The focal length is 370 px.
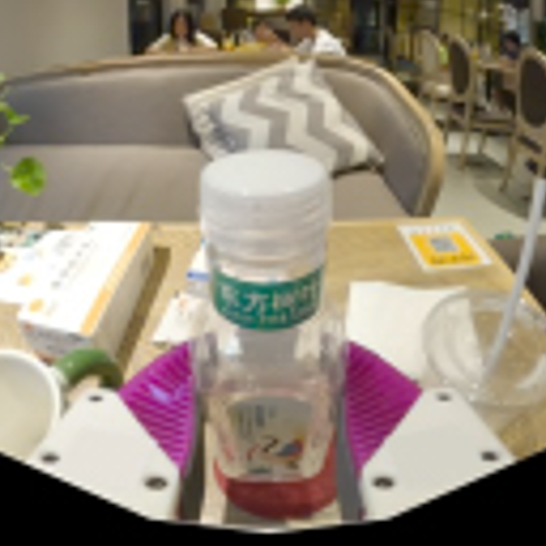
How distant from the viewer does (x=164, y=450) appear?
86 millimetres

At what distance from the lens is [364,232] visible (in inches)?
17.96

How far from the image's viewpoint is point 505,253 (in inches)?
23.23

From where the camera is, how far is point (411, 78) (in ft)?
15.150

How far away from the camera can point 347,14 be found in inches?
185.90

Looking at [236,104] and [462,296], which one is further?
[236,104]

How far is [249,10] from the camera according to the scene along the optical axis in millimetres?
3522

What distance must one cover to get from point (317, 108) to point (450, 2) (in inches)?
226.28

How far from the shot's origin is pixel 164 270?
389 millimetres

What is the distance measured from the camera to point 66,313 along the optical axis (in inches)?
10.05

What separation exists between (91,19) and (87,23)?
75 millimetres

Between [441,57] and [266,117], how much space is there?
9.678ft

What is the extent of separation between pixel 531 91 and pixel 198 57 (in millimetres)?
1846

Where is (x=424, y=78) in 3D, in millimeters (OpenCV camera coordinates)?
(1523, -1839, 3093)

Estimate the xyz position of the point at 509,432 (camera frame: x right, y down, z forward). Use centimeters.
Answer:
(17.9, 13.6, 22.3)

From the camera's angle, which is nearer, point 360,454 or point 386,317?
point 360,454

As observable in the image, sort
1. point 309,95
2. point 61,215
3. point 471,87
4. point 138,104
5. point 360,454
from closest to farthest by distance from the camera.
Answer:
point 360,454 < point 61,215 < point 309,95 < point 138,104 < point 471,87

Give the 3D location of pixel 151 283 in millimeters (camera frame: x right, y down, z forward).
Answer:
(-124, 14, 372)

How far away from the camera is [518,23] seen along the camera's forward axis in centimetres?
422.5

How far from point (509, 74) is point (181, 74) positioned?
11.688 feet

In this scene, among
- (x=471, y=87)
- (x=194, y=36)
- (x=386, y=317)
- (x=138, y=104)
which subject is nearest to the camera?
(x=386, y=317)

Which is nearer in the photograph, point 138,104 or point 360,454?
point 360,454

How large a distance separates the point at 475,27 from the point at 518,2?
3.660 feet
